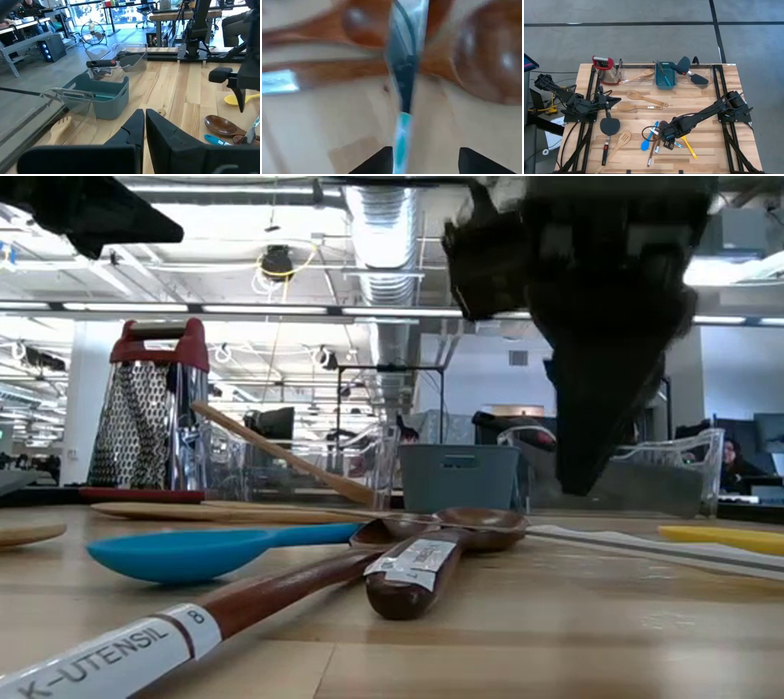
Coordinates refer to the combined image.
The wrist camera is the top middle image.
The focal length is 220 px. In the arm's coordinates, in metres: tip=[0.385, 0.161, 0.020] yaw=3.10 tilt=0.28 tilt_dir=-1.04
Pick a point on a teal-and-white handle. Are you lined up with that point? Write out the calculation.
Teal-and-white handle: at (400, 140)
Spot straight below the gripper: (429, 143)
Error right in the picture ≈ -0.017 m
Error up in the picture ≈ 0.003 m
Picture right, in the arm's axes = (cos(yaw), sin(yaw)) = (cos(3.10), sin(3.10)) = (-0.999, 0.042)
Picture up, in the arm's axes = (-sin(yaw), cos(yaw)) = (-0.042, -0.999)
Move = error right × picture right + error up × picture up = -0.017 × (-0.999, 0.042) + 0.003 × (-0.042, -0.999) = (0.017, -0.004) m
New position = tip + move = (0.385, 0.161) + (0.017, -0.004) = (0.402, 0.157) m
Distance to move = √(0.017² + (-0.004)²) = 0.017 m
Lined up (within 0.02 m)? 0.017 < 0.02, so yes
